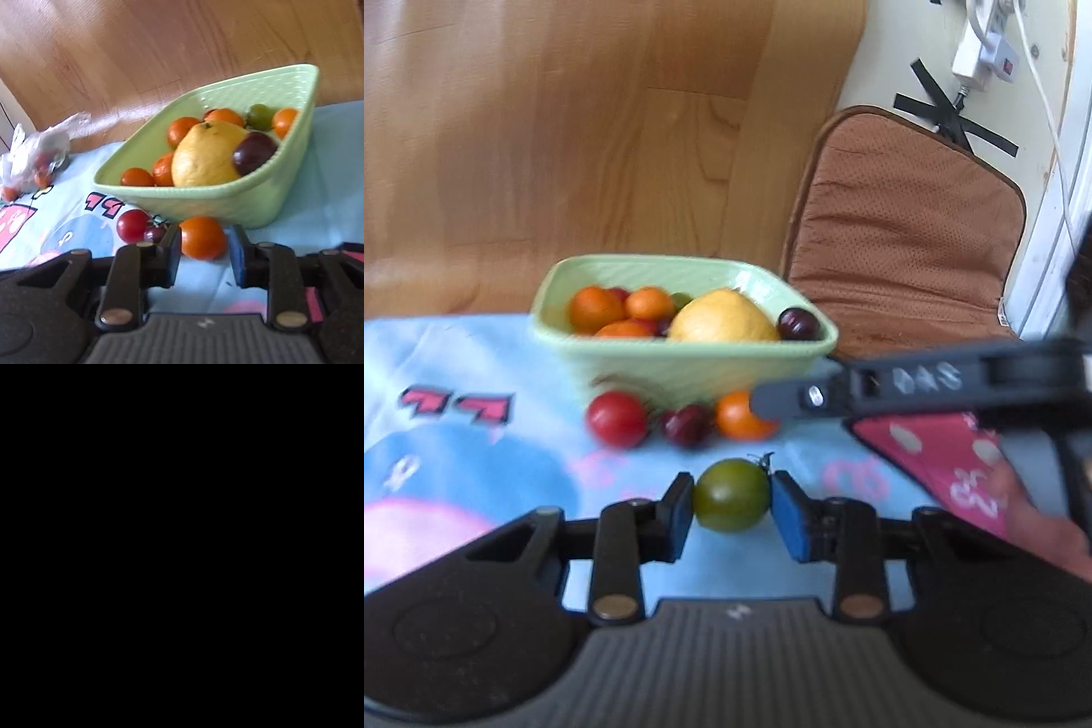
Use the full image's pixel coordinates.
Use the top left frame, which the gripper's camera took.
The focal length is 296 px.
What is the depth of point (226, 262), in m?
0.171
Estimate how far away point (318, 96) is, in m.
0.288
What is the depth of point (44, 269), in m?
0.072
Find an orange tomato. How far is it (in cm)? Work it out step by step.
Location: (202, 237)
Edges: (202, 216), (205, 260)
Size in pixels = sqrt((205 - 202)^2 + (260 - 216)^2) = 44 px
Real size: about 2.7 cm
Distance from the camera = focal length * real size / size in pixels = 296 * 2.7 / 44 = 18.2 cm
